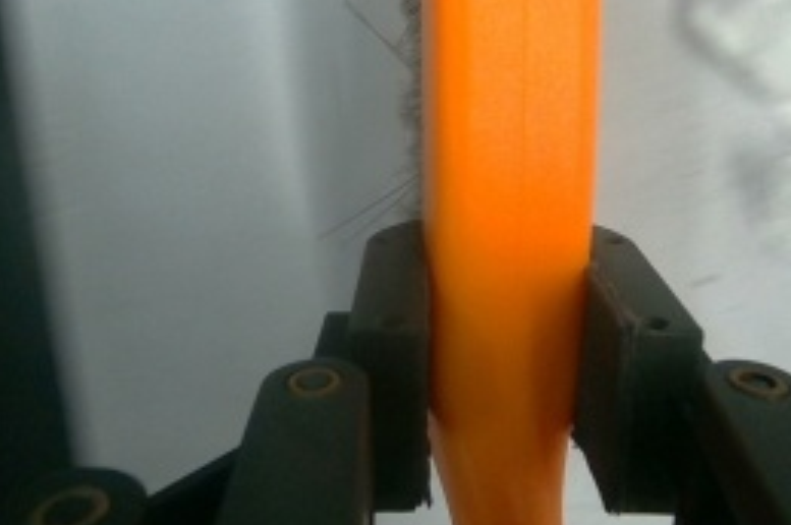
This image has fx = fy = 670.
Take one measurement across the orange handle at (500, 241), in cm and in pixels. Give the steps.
Actual span ~ 2.1 cm
Endpoints: (429, 241), (587, 241)
Span in the image = 587 - 429 = 158 px
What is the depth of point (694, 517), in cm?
7.3
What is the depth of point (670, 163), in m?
0.163
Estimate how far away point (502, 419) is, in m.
0.091
